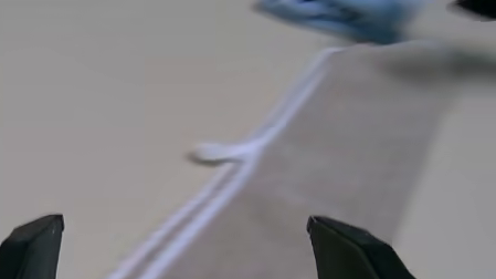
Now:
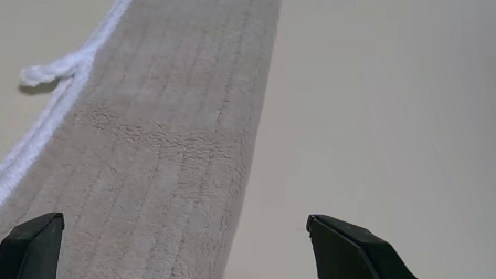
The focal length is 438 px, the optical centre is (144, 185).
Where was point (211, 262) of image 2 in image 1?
out of view
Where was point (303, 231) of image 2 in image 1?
out of view
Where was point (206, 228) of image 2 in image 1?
hidden
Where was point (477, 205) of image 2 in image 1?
out of view
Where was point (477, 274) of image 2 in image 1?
out of view
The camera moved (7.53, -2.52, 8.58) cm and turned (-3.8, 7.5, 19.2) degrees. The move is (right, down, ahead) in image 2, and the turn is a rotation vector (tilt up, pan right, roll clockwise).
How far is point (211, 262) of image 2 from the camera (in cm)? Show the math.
Same point in image 1: out of view, so can't triangulate
Depth ≈ 18.5 cm
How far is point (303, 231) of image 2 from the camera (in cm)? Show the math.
Same point in image 1: out of view, so can't triangulate
Depth ≈ 19.8 cm
